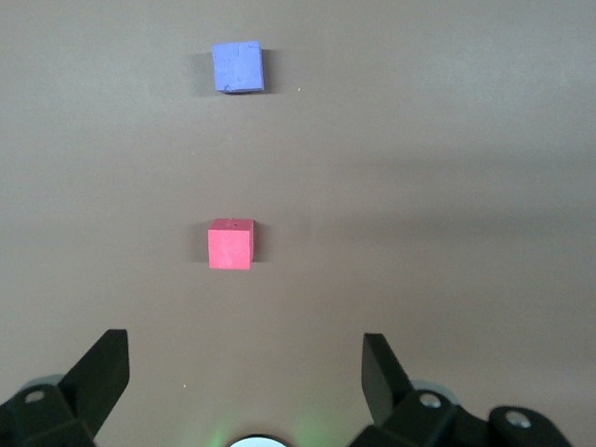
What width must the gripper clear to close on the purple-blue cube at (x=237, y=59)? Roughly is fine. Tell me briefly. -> roughly 6 centimetres
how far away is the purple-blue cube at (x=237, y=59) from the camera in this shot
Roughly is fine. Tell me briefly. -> Roughly 51 centimetres.
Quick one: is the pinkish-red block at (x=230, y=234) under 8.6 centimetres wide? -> yes
